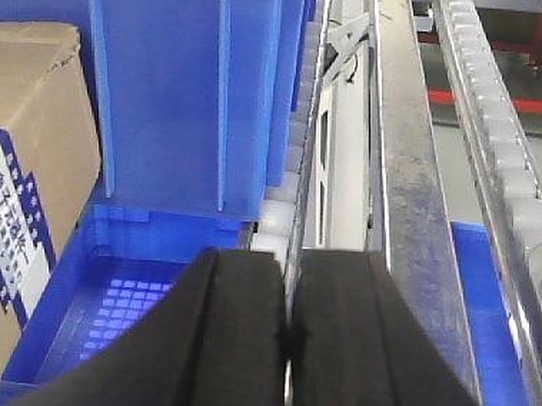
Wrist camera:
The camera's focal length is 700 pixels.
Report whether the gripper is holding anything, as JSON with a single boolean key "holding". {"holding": false}
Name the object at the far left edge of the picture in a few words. a brown cardboard box
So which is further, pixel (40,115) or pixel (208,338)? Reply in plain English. Pixel (40,115) is the farther one.
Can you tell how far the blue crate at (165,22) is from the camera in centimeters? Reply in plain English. It's about 35 centimetres away.
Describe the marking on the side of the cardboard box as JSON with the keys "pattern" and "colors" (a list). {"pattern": "dots", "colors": ["dark blue", "white"]}
